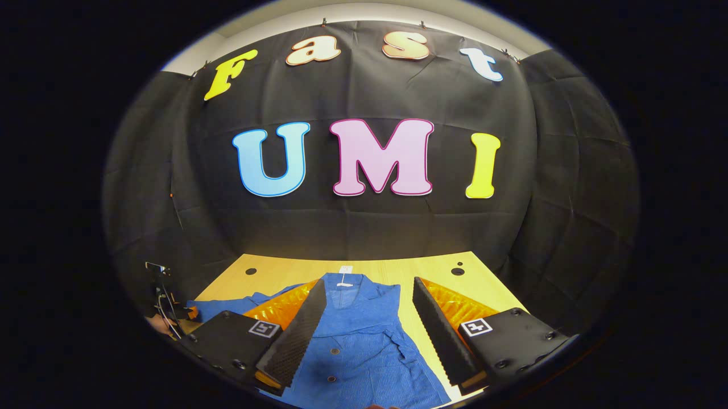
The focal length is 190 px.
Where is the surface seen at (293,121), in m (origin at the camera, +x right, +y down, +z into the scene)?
(-0.268, -0.367, 0.557)

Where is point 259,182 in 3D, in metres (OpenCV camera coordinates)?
(-0.426, -0.126, 0.629)

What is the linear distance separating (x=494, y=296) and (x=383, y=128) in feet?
2.468

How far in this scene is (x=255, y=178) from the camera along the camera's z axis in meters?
0.622

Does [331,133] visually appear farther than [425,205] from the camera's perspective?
No

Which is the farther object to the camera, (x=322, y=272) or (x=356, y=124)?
(x=322, y=272)

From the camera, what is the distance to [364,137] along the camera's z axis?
577mm

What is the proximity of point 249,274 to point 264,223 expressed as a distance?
262 mm

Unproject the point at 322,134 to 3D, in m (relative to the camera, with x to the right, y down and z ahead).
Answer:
(-0.155, -0.300, 0.580)

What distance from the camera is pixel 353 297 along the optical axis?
0.515 meters

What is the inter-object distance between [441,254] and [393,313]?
0.449 meters

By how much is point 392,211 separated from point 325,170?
303 mm

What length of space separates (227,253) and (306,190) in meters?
0.580

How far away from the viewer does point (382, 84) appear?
0.503 meters

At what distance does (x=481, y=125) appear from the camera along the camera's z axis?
550 millimetres

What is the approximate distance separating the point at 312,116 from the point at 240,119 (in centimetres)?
34.3

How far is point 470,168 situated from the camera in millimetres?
619

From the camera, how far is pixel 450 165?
61.5cm

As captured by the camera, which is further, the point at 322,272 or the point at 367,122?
the point at 322,272

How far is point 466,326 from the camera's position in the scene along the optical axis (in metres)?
0.062

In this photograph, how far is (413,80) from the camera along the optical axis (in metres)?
0.494
